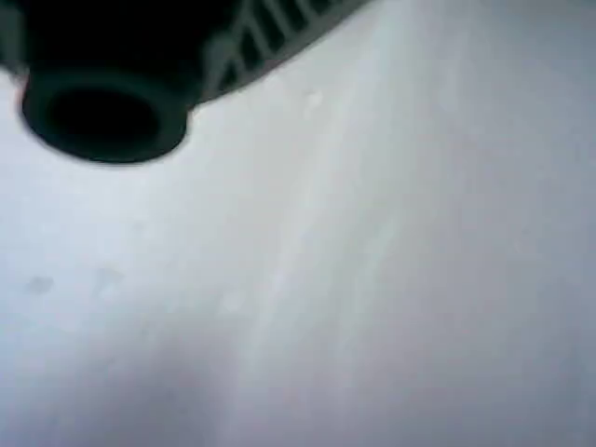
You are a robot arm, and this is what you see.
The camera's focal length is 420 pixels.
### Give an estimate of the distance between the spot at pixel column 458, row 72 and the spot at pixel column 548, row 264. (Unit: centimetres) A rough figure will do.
10 centimetres or so.

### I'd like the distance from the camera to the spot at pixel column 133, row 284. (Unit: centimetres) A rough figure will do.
The spot at pixel column 133, row 284 sits about 21 centimetres away.

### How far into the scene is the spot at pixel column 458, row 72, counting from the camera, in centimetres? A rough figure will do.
Somewhere near 19 centimetres.

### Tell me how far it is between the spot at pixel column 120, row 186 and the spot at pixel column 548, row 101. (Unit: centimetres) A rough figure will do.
I get 20 centimetres.

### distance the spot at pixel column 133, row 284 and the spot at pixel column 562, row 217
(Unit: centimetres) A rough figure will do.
21 centimetres or so.

